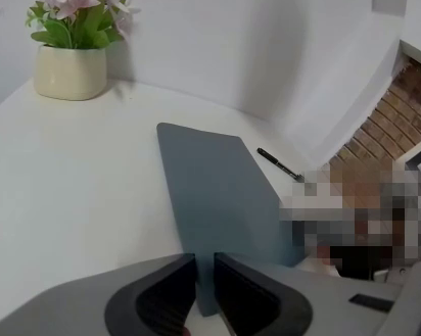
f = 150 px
1. Verify: the surface at x=317, y=101 has smaller depth from the camera than the notebook located at x=218, y=199. Write 1 for yes and 0 for no.
0
2. What's the camera depth reading for the surface at x=244, y=193 (meters)? A rough figure will do.
0.18 m
3. camera to the surface at x=243, y=118 distance pls
In meters, please. A rough figure will do.
0.46 m
